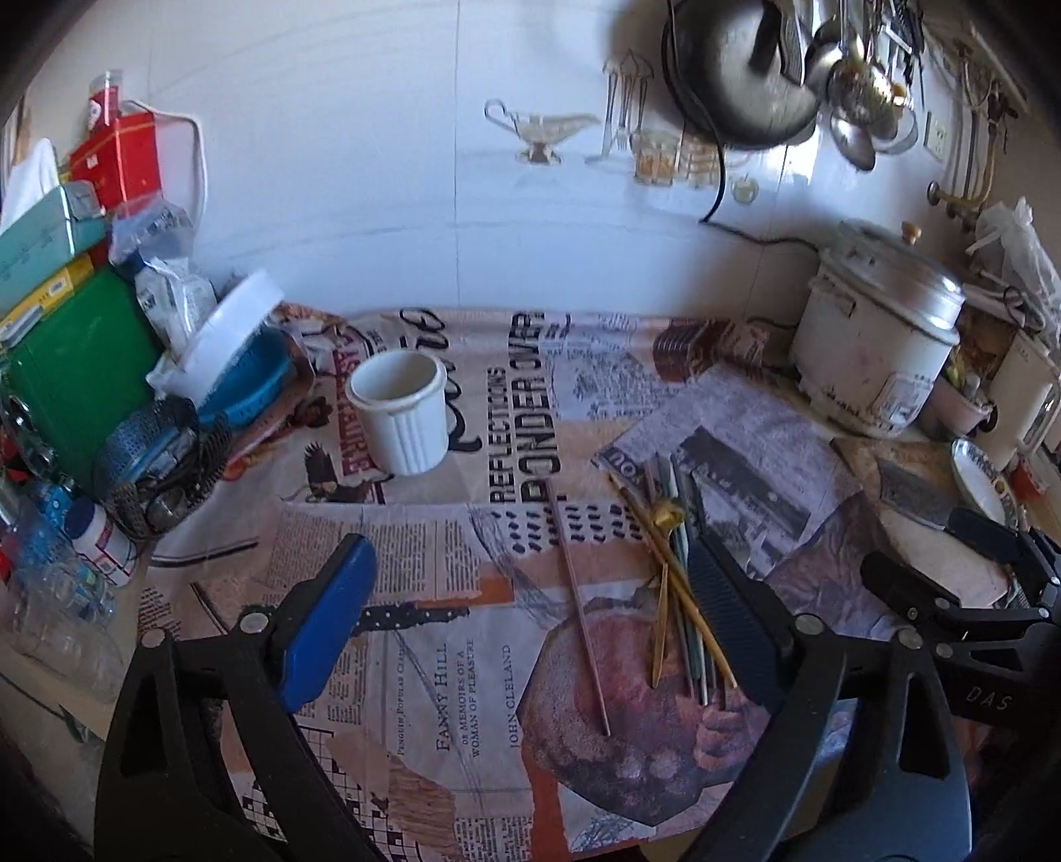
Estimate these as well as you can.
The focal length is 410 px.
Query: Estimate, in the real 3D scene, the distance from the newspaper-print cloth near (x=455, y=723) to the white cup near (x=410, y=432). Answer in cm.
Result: 23.8 cm
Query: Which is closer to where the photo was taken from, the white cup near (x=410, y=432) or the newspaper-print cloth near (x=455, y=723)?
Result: the newspaper-print cloth
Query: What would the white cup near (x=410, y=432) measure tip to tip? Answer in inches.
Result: 4.7 in
